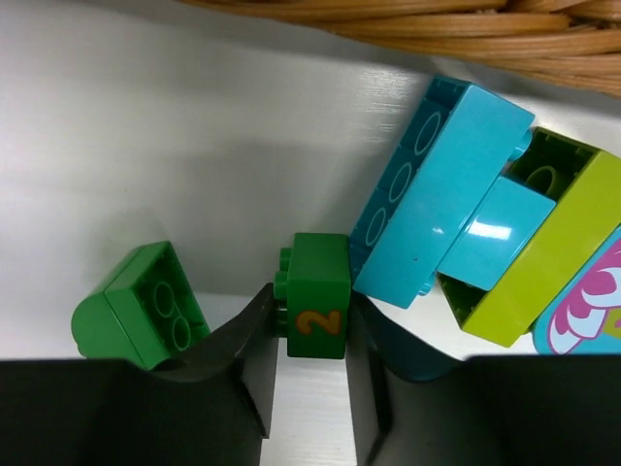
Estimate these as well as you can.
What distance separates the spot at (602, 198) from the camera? The spot at (602, 198) sits 10.0 cm from the camera.
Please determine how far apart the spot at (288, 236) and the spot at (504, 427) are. The distance separating the spot at (288, 236) and the spot at (504, 427) is roughly 11.5 cm.
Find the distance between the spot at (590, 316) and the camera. Seen from the camera, the spot at (590, 316) lies at a depth of 11.6 cm.
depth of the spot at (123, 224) The spot at (123, 224) has a depth from the camera of 14.0 cm.
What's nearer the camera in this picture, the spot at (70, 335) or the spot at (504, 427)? The spot at (70, 335) and the spot at (504, 427) differ in depth, and the closer of them is the spot at (504, 427).
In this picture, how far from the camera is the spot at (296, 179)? The camera sees the spot at (296, 179) at a depth of 13.2 cm.
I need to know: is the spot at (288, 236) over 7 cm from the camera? yes
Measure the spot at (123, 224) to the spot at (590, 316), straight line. Going straight from the spot at (123, 224) to the spot at (590, 316) covers 16.0 cm.
